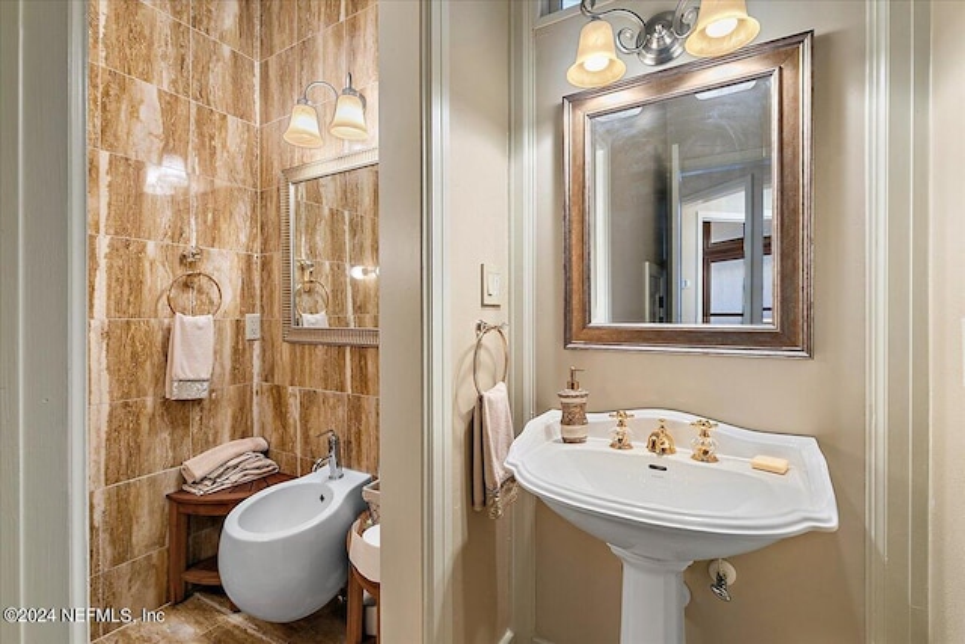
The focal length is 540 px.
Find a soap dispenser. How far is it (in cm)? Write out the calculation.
Position in the image: (573, 410)
Opposite edges: (573, 367), (573, 442)
Size in the image = 442 − 367 = 75 px
Actual size ≈ 17.8 cm
Distance = focal length × actual size ÷ size in the image = 540 × 17.8 ÷ 75 = 128.2 cm
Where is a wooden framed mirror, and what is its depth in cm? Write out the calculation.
Position in the image: (692, 207)
Opposite edges: (656, 349), (735, 53)
Size in the image = √((735 − 656)² + (349 − 53)²) = 306 px
Actual size ≈ 71.5 cm
Distance = focal length × actual size ÷ size in the image = 540 × 71.5 ÷ 306 = 126.2 cm
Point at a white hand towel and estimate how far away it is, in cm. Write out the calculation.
Position in the image: (492, 453)
Opposite edges: (492, 518), (496, 383)
Size in the image = √((496 − 492)² + (518 − 383)²) = 135 px
Actual size ≈ 31.6 cm
Distance = focal length × actual size ÷ size in the image = 540 × 31.6 ÷ 135 = 126.4 cm
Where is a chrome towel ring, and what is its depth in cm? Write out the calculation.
Position in the image: (475, 353)
Opposite edges: (481, 394), (493, 325)
Size in the image = √((493 − 481)² + (394 − 325)²) = 70 px
Actual size ≈ 17.3 cm
Distance = focal length × actual size ÷ size in the image = 540 × 17.3 ÷ 70 = 133.5 cm
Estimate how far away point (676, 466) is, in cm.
118.9
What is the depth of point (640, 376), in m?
1.339
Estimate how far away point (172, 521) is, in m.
1.878
